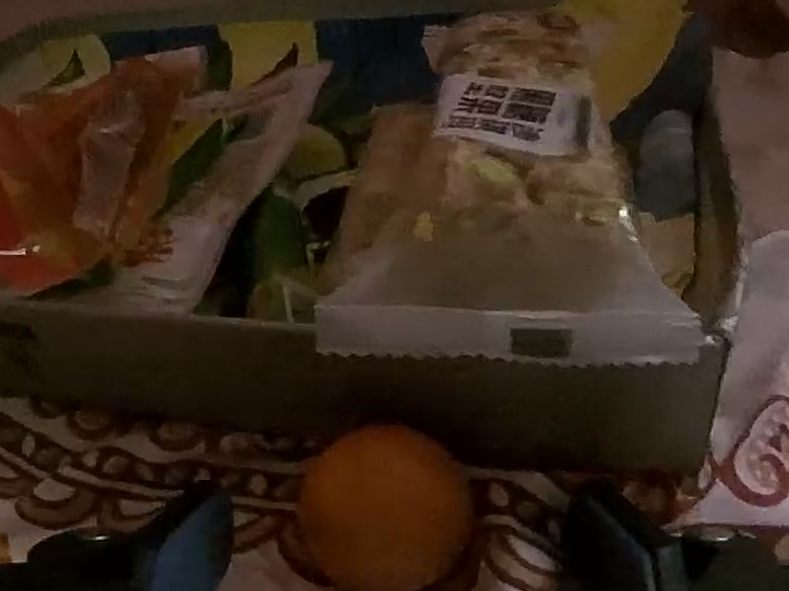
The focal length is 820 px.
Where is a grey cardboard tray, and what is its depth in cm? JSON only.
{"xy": [241, 375], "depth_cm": 16.6}
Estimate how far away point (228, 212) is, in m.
0.223
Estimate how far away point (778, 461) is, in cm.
15.3
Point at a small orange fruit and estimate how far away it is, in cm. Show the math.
Pixel: (387, 517)
Opposite edges: (317, 563), (454, 460)
Apparent size = sqrt((454 - 317)^2 + (563 - 460)^2) = 171 px
Real size ≈ 3.2 cm
Depth = focal length * real size / apparent size = 820 * 3.2 / 171 = 15.3 cm
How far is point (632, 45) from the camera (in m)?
0.304
